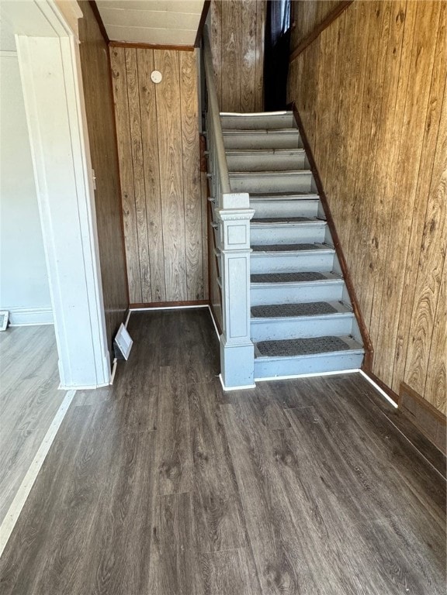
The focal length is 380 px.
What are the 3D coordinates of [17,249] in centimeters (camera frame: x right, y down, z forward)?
(-194, -45, 354)

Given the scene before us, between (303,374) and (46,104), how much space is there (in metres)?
2.25

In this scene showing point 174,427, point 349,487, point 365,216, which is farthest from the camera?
point 365,216

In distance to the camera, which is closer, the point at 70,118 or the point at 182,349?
the point at 70,118

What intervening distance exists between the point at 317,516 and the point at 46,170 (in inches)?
86.2

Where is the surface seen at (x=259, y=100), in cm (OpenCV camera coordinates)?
(43, -235, 448)

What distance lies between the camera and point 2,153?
3318mm

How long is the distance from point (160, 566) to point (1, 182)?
3.37 m

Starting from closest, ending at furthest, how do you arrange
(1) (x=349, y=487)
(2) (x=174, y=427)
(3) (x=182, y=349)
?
(1) (x=349, y=487) < (2) (x=174, y=427) < (3) (x=182, y=349)

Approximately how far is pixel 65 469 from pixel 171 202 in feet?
8.94

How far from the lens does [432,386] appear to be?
188 cm

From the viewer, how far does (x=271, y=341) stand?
2719 millimetres

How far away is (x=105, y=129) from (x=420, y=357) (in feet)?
9.23

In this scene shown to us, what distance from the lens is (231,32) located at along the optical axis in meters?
4.26

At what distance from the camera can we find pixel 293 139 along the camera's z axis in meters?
3.71

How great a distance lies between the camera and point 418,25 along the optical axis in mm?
1867

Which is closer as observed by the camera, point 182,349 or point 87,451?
point 87,451

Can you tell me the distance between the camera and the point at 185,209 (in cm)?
386

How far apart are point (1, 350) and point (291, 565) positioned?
9.18ft

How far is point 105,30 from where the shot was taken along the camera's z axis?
3094 mm

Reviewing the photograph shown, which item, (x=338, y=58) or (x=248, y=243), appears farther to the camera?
(x=338, y=58)

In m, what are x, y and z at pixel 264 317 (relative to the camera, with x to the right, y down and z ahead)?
(0.29, 0.14, 2.65)

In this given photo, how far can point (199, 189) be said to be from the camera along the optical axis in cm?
384
